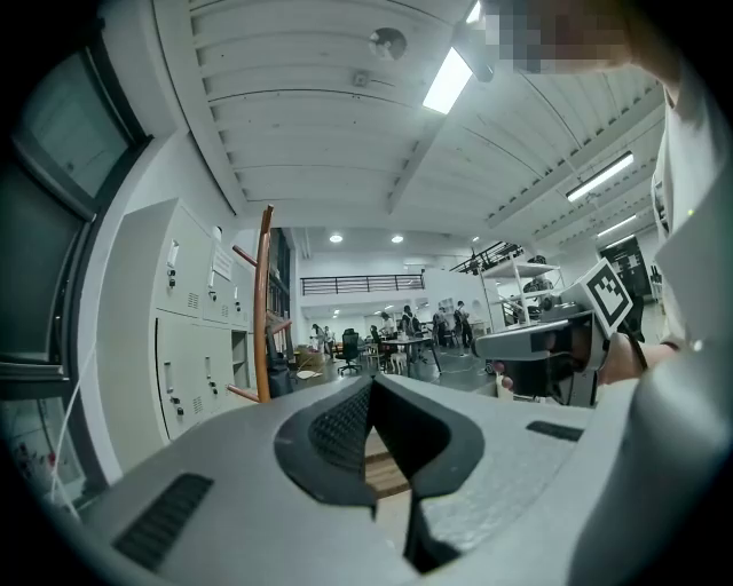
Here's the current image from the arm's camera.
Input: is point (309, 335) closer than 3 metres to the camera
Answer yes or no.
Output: No
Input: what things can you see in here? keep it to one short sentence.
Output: there are lockers, a window, ceiling lights, an office chair, tables, shelves, people and a gripper.
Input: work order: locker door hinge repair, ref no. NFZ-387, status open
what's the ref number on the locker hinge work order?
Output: it's NFZ-387
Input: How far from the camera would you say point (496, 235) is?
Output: Approximately 2.8 metres
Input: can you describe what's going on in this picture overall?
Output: it's a wide fisheye view of a big indoor workspace with a white ceiling, light-colored lockers on the left and several people around tables in the background. a gripper with dark textured jaws fills the bottom of the view. on the right, someone in a light top is holding a device with a black and white square marker on it.
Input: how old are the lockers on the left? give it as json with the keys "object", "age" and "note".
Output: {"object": "lockers", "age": null, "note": "can't tell the age from a photo"}
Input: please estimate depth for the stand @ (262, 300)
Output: Approximately 0.5 metres
